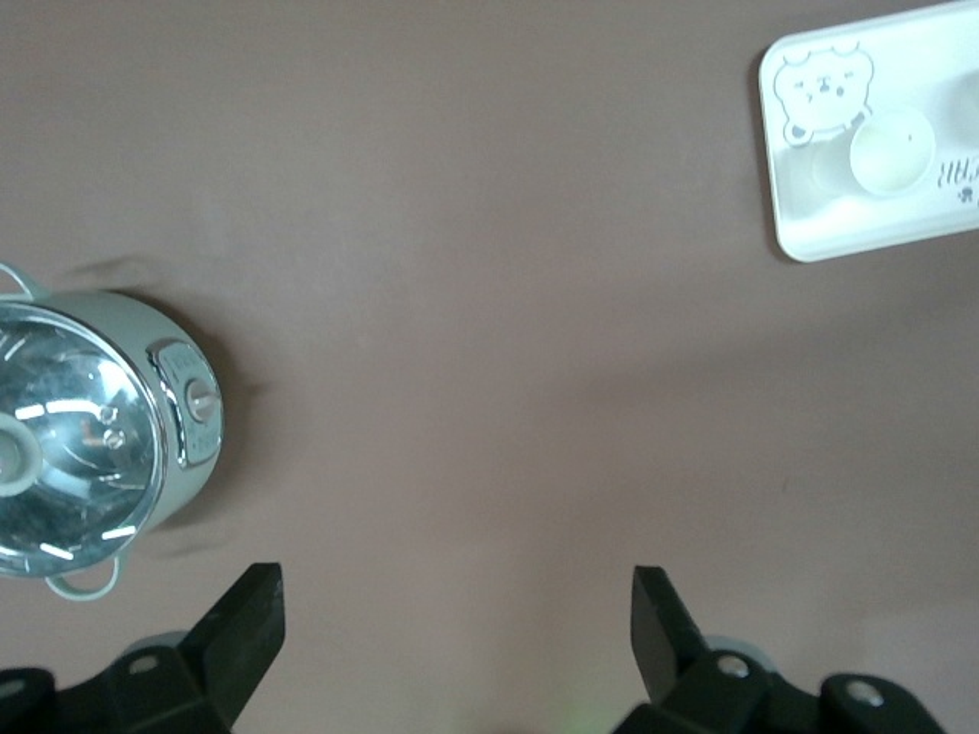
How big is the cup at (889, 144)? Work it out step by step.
Real span ≈ 7.0 cm
Edges: (879, 118), (907, 189)
Span in the image = sqrt((907 - 879)^2 + (189 - 118)^2) = 76 px
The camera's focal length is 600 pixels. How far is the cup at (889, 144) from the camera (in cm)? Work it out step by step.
Depth = focal length * real span / span in the image = 600 * 7.0 / 76 = 55.3 cm
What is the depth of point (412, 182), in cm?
60.0
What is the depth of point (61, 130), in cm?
58.2
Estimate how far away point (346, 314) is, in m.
0.620
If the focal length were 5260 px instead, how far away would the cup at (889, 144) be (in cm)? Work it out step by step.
Depth = focal length * real span / span in the image = 5260 * 7.0 / 76 = 484.5 cm
